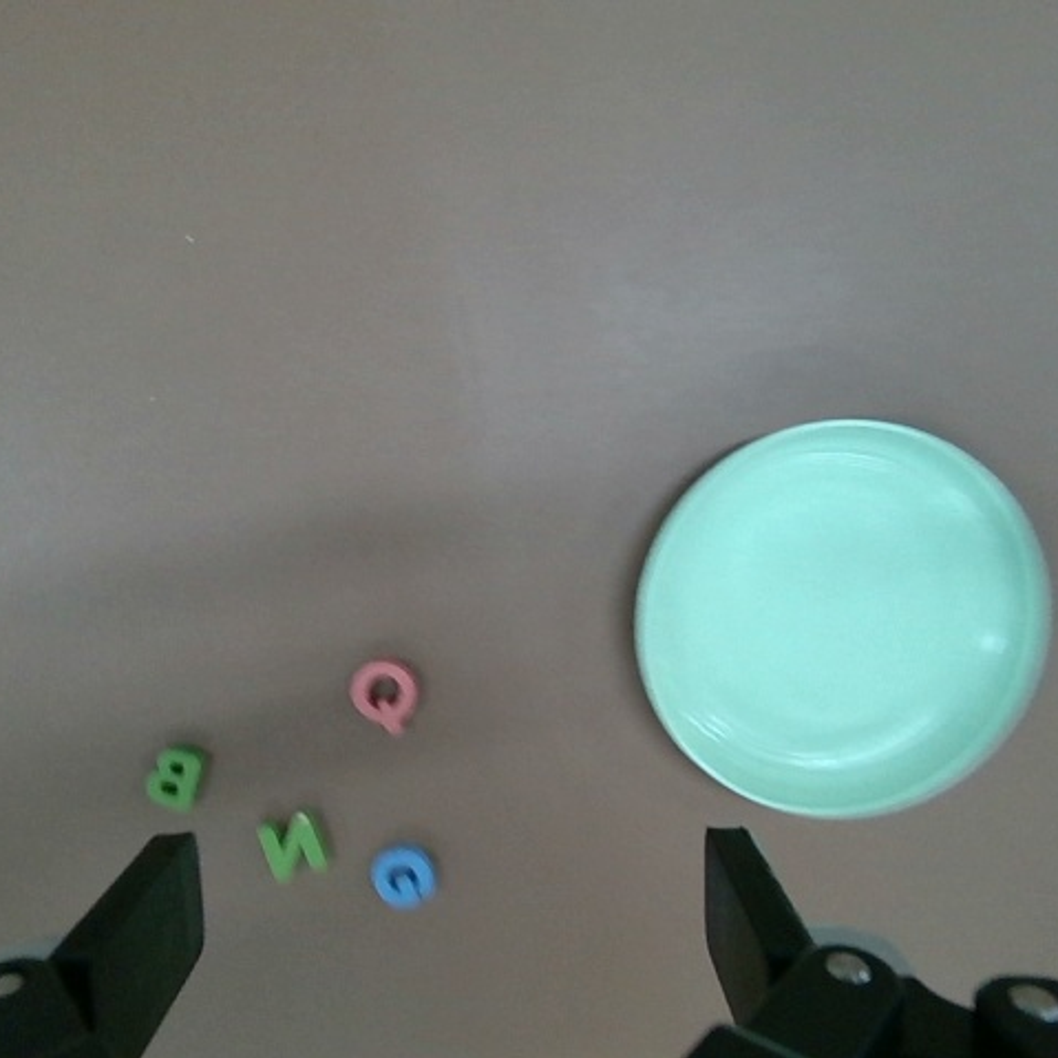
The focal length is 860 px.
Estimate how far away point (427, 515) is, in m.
0.443
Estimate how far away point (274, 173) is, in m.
0.420
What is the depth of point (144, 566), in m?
0.447
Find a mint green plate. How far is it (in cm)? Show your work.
Location: (844, 590)
Edge pixels: (637, 618), (1048, 618)
Span in the image = 1048 − 637 = 411 px
True span ≈ 20.6 cm
Depth = focal length × true span / span in the image = 860 × 20.6 / 411 = 43.1 cm
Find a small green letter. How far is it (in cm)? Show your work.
Location: (299, 840)
Edge pixels: (265, 856), (324, 836)
Span in the image = √((324 − 265)² + (856 − 836)²) = 62 px
True span ≈ 3.4 cm
Depth = focal length × true span / span in the image = 860 × 3.4 / 62 = 47.2 cm
